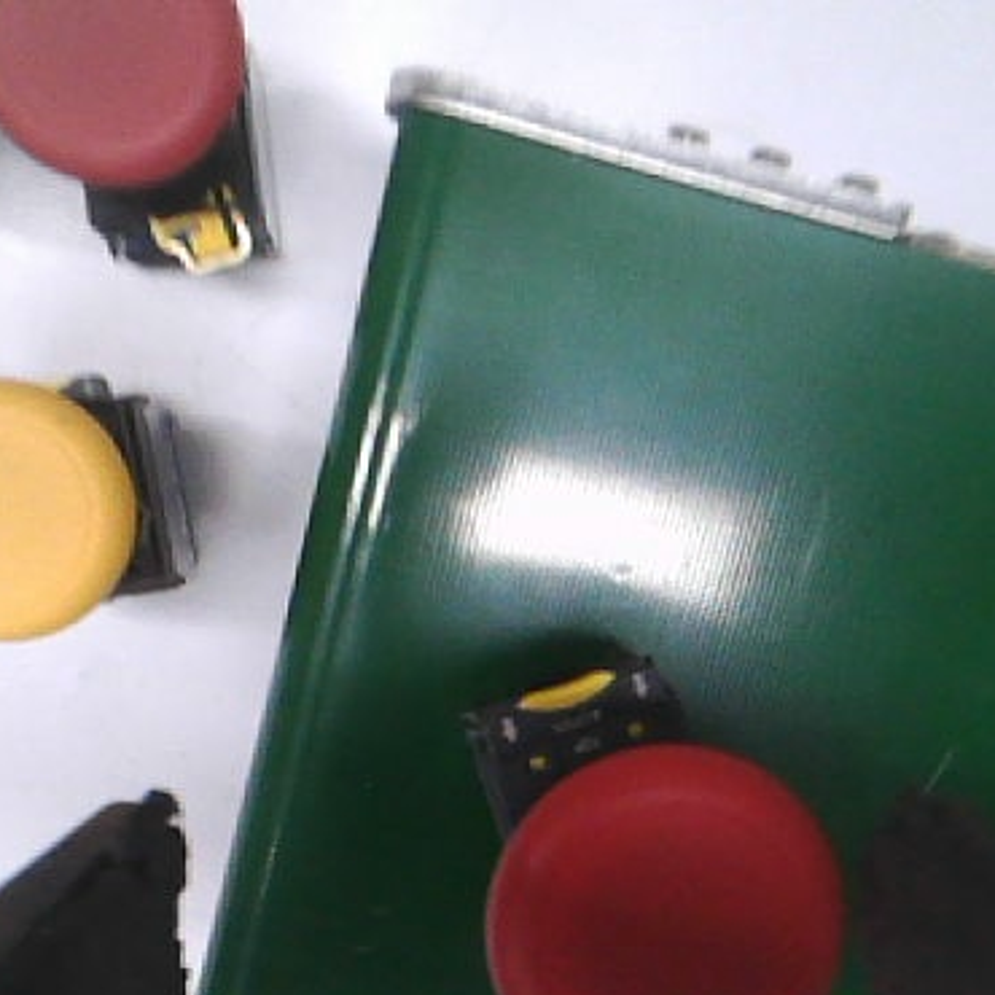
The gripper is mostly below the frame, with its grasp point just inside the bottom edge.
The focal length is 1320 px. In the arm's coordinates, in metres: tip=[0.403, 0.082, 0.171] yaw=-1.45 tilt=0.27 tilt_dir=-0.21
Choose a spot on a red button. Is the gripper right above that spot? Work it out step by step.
Red button: at (665, 902)
Spot straight below the gripper: (468, 763)
Error right in the image ≈ 0.021 m
Error up in the image ≈ -0.008 m
Image right, in the arm's axes = (cos(yaw), sin(yaw)) = (cos(-1.45), sin(-1.45)) = (0.121, -0.993)
Image up, in the arm's axes = (-sin(yaw), cos(yaw)) = (0.993, 0.121)
Move = error right * image right + error up * image up = 0.021 * (0.121, -0.993) + (-0.008) * (0.993, 0.121) = (-0.005, -0.022) m
New position = tip + move = (0.403, 0.082) + (-0.005, -0.022) = (0.398, 0.060) m
Length of the move = sqrt((-0.005)^2 + (-0.022)^2) = 0.023 m
Lined up (within 0.02 m)? 0.023 >= 0.02, so no
